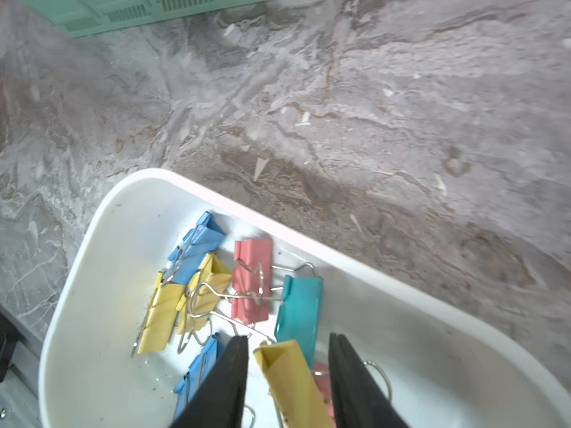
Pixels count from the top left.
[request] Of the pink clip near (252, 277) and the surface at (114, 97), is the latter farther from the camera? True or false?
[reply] true
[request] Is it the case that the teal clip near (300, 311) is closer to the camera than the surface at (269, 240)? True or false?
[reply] true
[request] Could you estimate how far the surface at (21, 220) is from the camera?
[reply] Approximately 0.301 meters.
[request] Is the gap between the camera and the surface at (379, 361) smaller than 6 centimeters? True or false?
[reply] false
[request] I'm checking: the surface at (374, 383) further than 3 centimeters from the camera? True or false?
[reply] true
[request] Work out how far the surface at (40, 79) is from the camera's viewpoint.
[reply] Looks like 0.329 meters.
